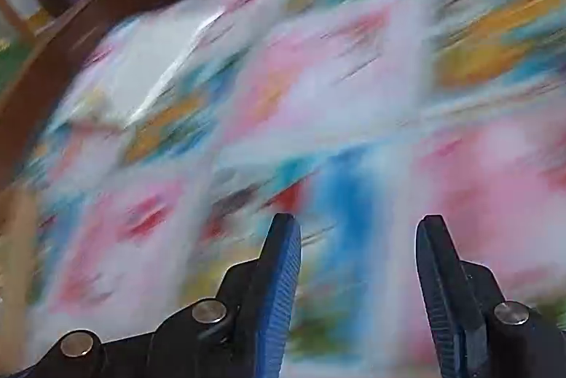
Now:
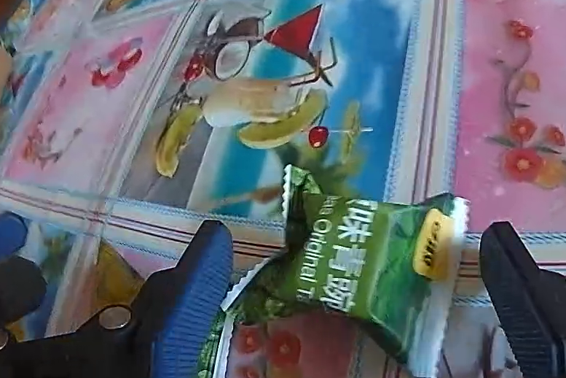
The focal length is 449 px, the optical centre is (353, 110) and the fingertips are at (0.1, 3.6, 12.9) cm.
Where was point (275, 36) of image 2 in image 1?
[275, 203]
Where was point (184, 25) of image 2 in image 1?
[199, 187]
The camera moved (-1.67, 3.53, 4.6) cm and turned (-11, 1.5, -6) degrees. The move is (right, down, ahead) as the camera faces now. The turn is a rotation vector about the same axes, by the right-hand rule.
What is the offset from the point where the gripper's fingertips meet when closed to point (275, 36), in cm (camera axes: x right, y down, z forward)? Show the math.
In image 1: (275, 203)
Lens distortion: small
Without the rotation = (275, 203) rotated by (11, -1.5, 6) degrees = (260, 107)
Shift in y = 107 - 36 = 71 px
Pixels from centre = 107 - 110 = -3 px
Depth = (focal length · move down - pixels from centre · move ahead) / shift = (449 · 3.53 - (-3) · 4.6) / 71 = (1584.97 - (-13.8)) / 71 = 1598.77 / 71 = 22.5 cm
Right of the camera ≈ -4.0 cm
Down from the camera ≈ -3.8 cm
From the fingertips = (right, down, depth) - fingertips = (-4.0, -3.8, 22.5) - (0.1, 3.6, 12.9) = (-4.1, -7.4, 9.6) cm
Between the fingers? no
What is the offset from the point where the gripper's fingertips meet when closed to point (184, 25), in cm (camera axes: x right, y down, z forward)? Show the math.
In image 1: (199, 187)
Lens distortion: too large to triangulate
Depth by eye ≈ 25.0 cm
Right of the camera ≈ -10.1 cm
Down from the camera ≈ -5.1 cm
From the fingertips = (right, down, depth) - fingertips = (-10.1, -5.1, 25.0) - (0.1, 3.6, 12.9) = (-10.2, -8.7, 12.1) cm
Between the fingers? no
